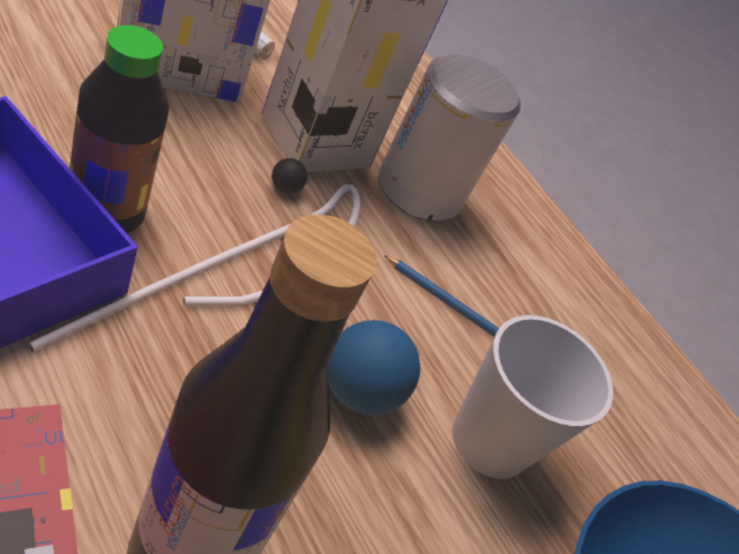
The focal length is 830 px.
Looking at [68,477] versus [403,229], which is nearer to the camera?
[68,477]

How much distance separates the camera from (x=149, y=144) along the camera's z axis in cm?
49.0

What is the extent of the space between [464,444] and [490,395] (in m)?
0.053

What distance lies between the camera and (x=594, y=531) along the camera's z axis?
1.550ft

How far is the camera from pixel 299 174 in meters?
0.601

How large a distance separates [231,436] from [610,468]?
339 mm

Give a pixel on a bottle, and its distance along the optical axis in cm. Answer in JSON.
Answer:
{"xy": [121, 125], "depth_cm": 46.9}

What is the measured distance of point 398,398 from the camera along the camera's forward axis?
0.482 metres

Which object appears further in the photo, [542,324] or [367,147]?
[367,147]

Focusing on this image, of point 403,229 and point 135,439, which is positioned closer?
point 135,439

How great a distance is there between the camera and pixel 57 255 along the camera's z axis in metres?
0.505

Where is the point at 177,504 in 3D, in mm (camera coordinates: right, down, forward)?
(-76, 90, 329)

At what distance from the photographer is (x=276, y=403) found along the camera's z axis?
0.286 meters

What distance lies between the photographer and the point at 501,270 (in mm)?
646

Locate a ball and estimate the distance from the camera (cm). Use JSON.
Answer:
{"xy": [373, 367], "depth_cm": 47.2}

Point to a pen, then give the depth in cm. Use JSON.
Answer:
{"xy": [443, 296], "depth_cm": 59.5}

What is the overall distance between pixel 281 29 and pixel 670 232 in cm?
143.9

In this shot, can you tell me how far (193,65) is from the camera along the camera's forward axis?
0.636 metres

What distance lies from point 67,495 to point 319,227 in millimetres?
229

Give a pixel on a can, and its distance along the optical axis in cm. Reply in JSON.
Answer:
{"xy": [448, 136], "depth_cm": 59.2}

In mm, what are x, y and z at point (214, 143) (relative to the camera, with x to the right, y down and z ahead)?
(-117, -100, 627)
